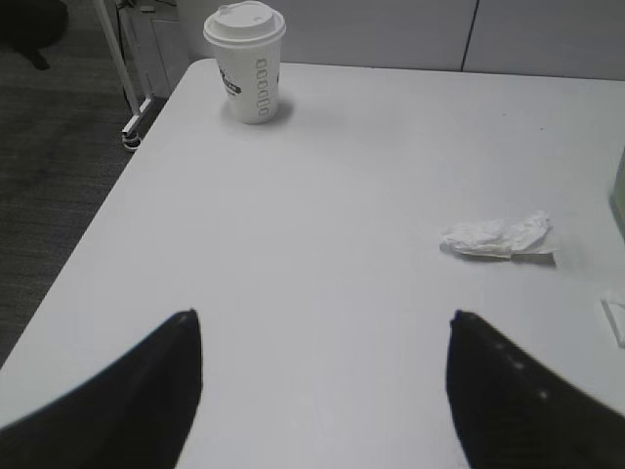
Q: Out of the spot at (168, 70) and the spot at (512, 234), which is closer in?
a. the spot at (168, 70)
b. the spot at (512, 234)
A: b.
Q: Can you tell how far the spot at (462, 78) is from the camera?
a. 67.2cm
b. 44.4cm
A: a.
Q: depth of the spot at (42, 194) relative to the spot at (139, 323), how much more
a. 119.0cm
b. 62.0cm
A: a.
